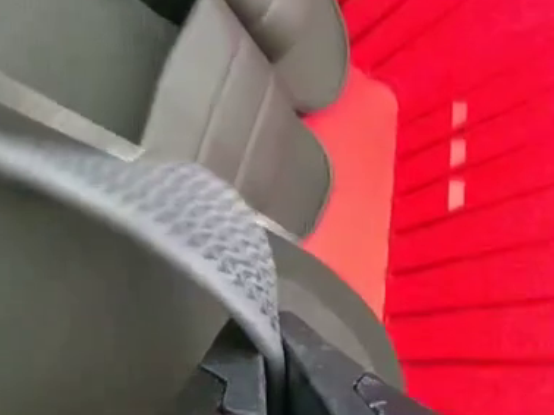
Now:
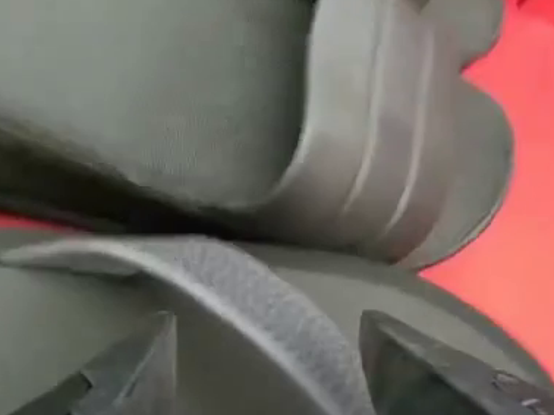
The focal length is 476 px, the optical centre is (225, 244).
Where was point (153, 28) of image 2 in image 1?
[36, 25]
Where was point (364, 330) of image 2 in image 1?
on the gripper
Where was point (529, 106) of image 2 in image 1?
[361, 157]
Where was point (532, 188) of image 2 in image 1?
[349, 224]
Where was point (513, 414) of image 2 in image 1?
on the gripper
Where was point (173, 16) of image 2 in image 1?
[58, 19]
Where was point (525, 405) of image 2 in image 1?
on the gripper
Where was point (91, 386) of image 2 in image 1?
on the gripper
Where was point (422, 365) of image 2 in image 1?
on the gripper
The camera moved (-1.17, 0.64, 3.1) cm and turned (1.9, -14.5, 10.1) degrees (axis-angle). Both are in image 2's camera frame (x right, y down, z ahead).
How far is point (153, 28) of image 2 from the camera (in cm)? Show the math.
In image 1: (36, 25)
Lens distortion: small
With the camera's turn undone = (36, 25) rotated by (-1.9, 14.5, -10.1) degrees = (136, 82)
Disparity in y = 82 - 28 = 54 px
Pixels from centre = 82 - 244 = -162 px
Depth = (focal length * move down - pixels from centre * move ahead) / disparity = (476 * 0.64 - (-162) * 3.1) / 54 = (304.64 - (-502.2)) / 54 = 806.84 / 54 = 14.9 cm
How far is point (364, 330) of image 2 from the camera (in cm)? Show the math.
In image 1: it moves with the camera, so can't triangulate
Depth by eye: about 10.3 cm
